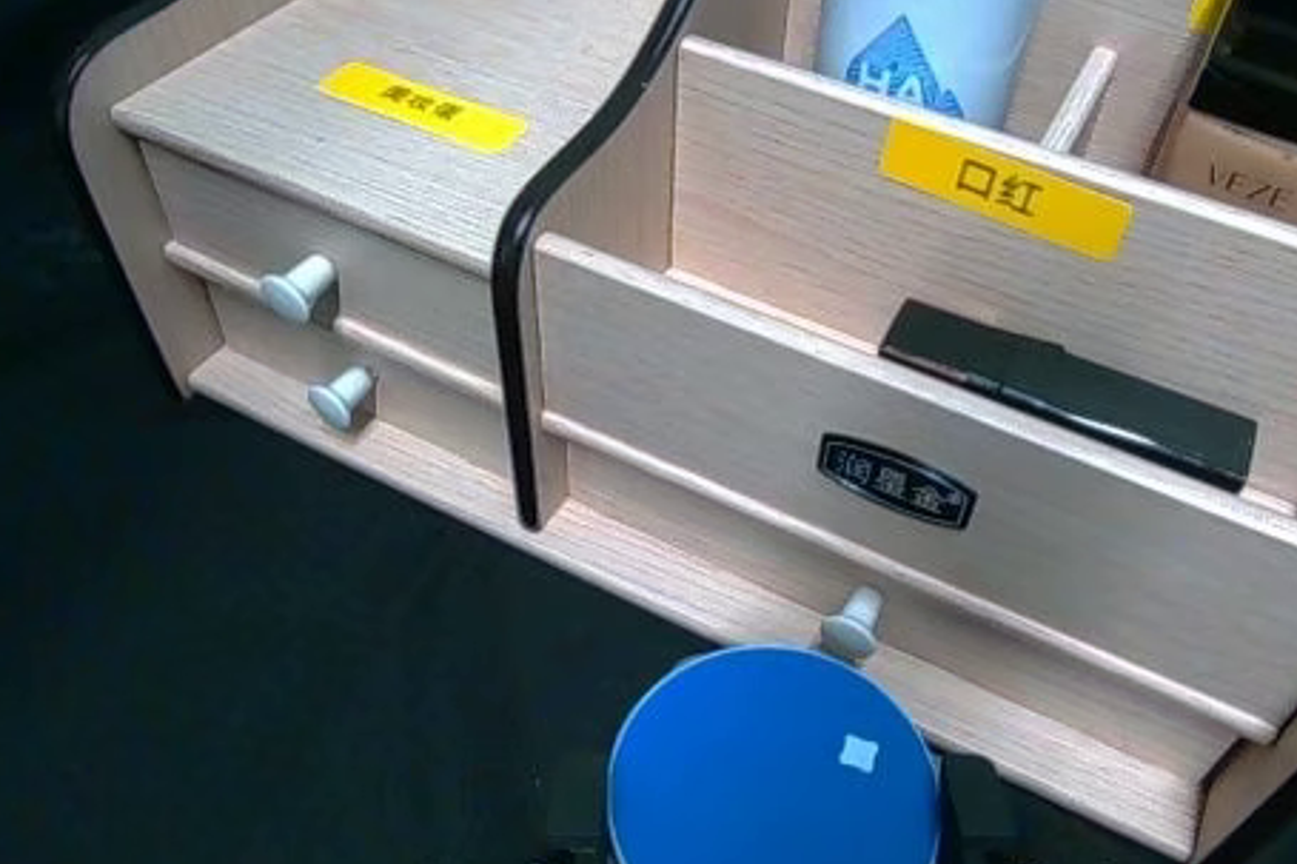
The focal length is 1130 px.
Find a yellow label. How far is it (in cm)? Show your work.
Position in the image: (993, 186)
Endpoints: (883, 141), (1121, 237)
Size in the image = √((1121 − 883)² + (237 − 141)²) = 257 px
Actual size ≈ 5.0 cm
Distance = focal length × actual size ÷ size in the image = 1130 × 5.0 ÷ 257 = 22.0 cm
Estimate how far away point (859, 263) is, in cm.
24.8
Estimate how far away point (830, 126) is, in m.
0.23
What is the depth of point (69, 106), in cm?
23.6
